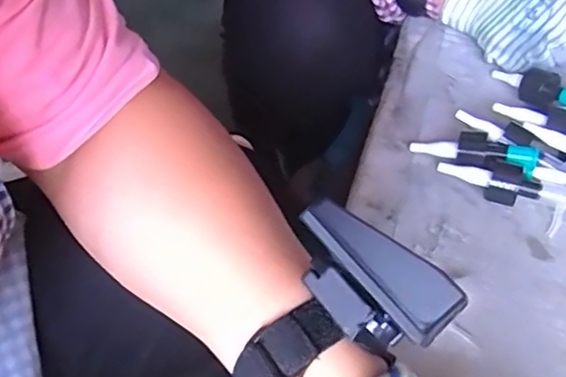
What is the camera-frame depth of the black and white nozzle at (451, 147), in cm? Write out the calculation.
Edges: (408, 149), (504, 144)
True size across the line of sight ≈ 7.3 cm
Apparent size = sqrt((504 - 408)^2 + (149 - 144)^2) = 96 px
Focal length ≈ 590 px
Depth = focal length * true size / apparent size = 590 * 7.3 / 96 = 44.9 cm
